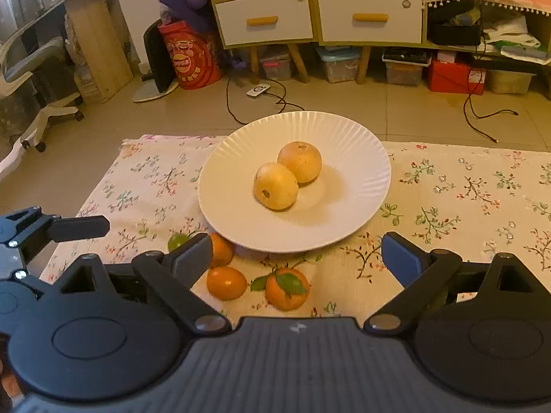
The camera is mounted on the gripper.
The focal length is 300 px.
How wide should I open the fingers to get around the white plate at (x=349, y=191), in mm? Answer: 208 millimetres.
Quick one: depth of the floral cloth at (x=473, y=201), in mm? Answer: 291 millimetres.
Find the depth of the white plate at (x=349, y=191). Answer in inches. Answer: 12.4 inches.
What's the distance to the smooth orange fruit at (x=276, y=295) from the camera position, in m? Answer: 0.238 metres.
